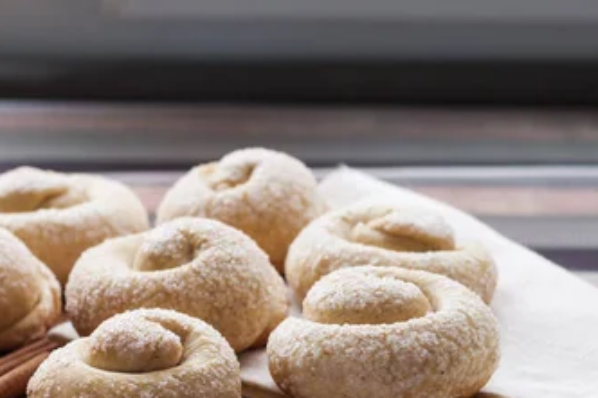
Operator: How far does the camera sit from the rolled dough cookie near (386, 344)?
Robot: Depth: 74.4 cm.
